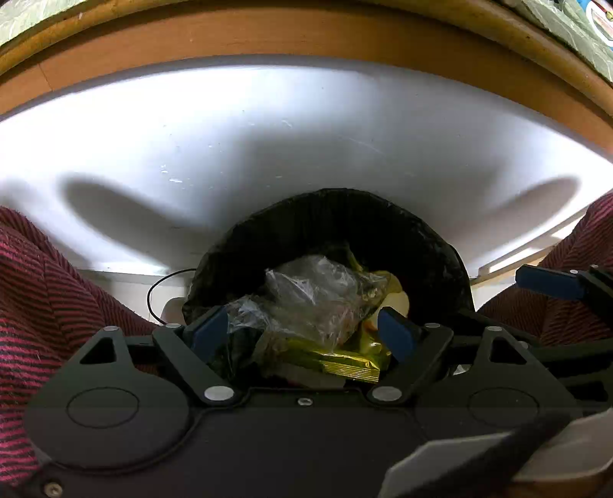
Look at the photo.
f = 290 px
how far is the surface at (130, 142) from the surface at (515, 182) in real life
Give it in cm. About 43 cm
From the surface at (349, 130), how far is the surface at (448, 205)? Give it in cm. About 19 cm
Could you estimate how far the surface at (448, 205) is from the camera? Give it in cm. About 34 cm
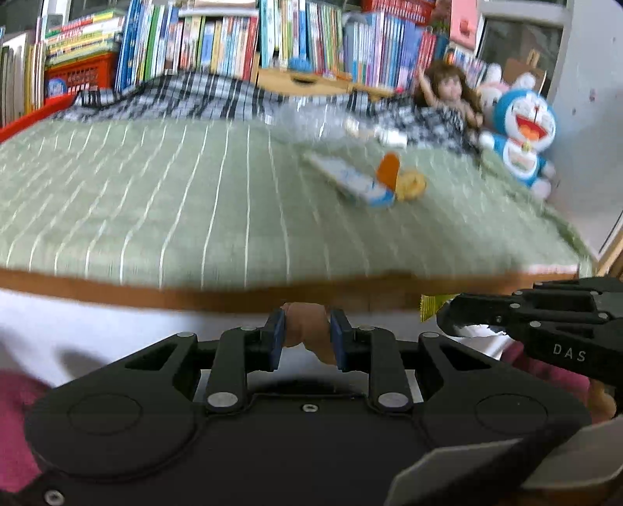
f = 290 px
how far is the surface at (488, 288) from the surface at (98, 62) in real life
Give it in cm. About 88 cm
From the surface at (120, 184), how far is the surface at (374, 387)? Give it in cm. About 29 cm
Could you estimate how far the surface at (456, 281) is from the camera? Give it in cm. About 24 cm
